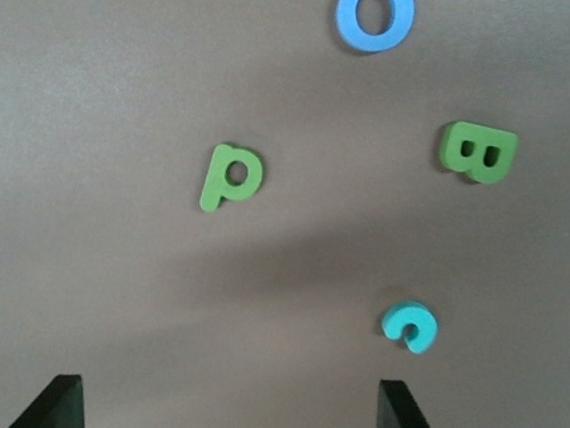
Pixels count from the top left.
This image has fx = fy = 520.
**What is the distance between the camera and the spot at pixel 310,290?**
About 10.2 in.

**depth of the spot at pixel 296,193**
About 9.7 in.

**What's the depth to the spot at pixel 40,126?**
Looks like 9.2 in.

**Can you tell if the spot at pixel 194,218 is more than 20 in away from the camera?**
no

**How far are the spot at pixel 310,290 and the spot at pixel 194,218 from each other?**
2.7 in or so.

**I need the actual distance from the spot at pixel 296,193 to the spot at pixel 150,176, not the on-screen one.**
Approximately 2.7 in.

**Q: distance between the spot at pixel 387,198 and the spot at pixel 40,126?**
Straight line: 6.6 in.

